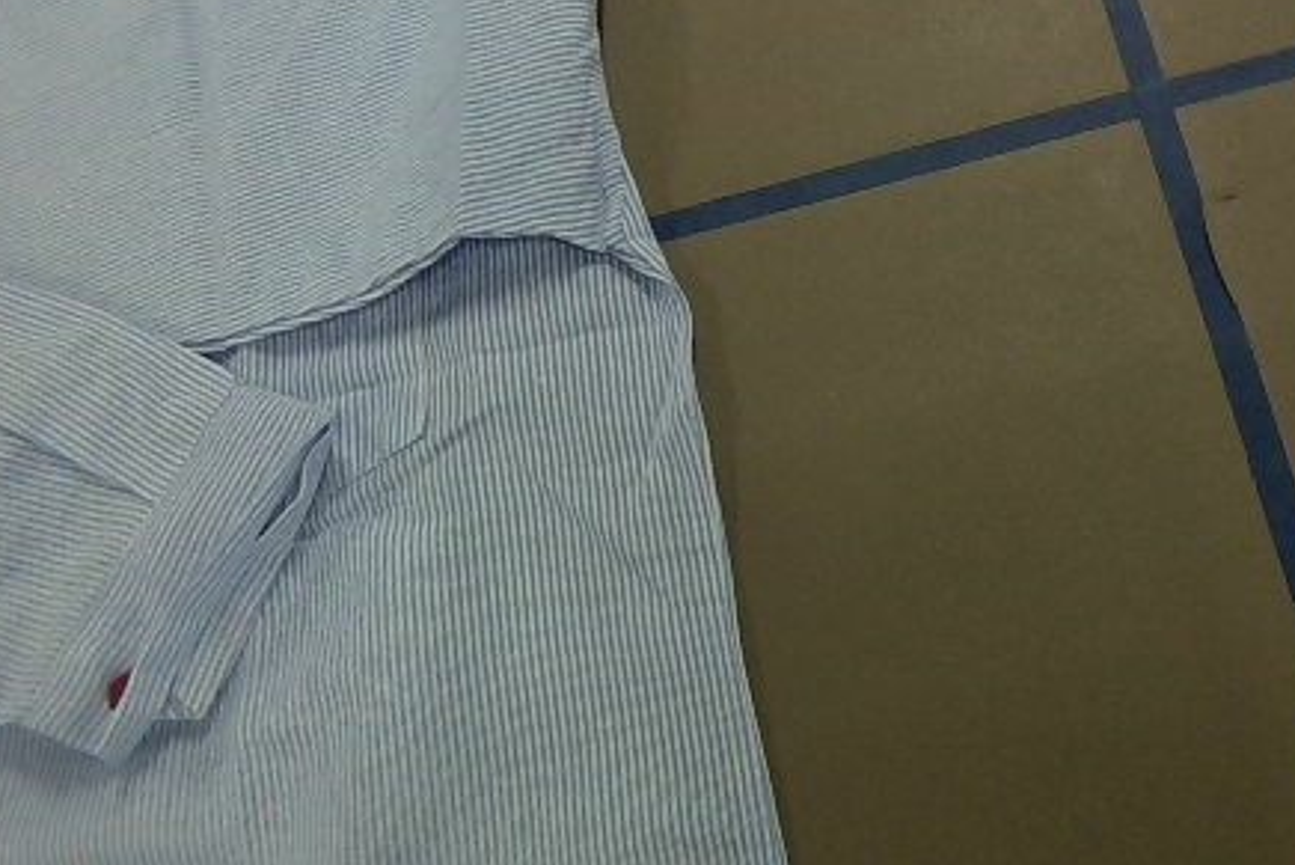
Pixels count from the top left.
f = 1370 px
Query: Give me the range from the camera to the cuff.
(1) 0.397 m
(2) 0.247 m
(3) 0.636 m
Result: (1) 0.397 m
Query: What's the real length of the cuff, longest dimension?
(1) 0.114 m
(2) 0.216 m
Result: (1) 0.114 m
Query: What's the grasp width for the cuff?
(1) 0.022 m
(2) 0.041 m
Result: (2) 0.041 m
